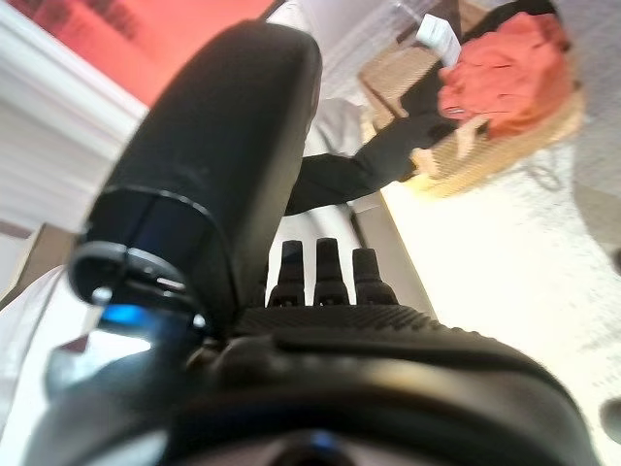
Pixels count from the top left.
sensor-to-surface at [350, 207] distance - 608 millimeters.
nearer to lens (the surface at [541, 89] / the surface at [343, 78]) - The surface at [541, 89].
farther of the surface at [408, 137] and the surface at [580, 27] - The surface at [580, 27].
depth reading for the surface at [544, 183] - 659 millimeters.
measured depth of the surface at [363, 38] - 1416 millimeters.
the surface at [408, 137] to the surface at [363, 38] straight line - 1104 millimeters.
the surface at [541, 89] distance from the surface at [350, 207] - 371 millimeters.
